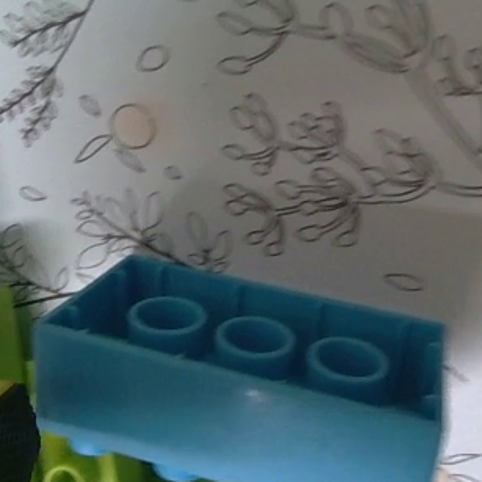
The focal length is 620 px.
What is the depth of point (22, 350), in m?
0.129
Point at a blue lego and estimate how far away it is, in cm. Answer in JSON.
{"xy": [286, 396], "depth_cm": 8.7}
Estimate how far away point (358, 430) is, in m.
0.085
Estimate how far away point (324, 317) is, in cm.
10.7
